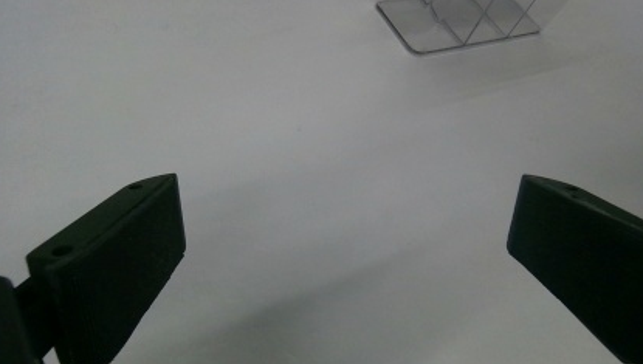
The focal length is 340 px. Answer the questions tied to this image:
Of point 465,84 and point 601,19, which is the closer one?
point 465,84

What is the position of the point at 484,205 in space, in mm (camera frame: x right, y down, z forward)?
(85, 12, 174)

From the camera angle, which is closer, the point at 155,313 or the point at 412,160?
the point at 155,313

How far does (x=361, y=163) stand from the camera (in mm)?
174

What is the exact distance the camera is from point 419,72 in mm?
217

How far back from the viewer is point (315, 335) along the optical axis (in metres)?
0.130

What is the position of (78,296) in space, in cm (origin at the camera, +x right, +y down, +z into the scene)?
(-4.3, 2.0, 5.9)

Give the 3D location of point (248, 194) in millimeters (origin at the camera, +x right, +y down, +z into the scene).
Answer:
(-33, 6, 155)

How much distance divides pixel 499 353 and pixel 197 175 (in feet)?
0.497

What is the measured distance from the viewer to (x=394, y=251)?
15.2 cm

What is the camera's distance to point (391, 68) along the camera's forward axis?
0.703ft

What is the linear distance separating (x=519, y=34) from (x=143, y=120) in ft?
0.895

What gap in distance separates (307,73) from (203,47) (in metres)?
0.062

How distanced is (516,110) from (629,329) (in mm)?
184

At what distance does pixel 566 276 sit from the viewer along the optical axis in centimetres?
7.2

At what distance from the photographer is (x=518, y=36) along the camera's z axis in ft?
0.849

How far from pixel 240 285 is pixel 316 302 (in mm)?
31

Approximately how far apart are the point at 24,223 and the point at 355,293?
0.135 metres

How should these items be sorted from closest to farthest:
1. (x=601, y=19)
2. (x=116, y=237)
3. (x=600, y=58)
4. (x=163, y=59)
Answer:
(x=116, y=237) → (x=163, y=59) → (x=600, y=58) → (x=601, y=19)

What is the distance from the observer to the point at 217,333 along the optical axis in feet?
0.408

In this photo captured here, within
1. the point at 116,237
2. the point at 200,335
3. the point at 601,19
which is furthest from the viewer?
the point at 601,19

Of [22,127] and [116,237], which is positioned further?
[22,127]

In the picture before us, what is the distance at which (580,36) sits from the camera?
0.274 meters
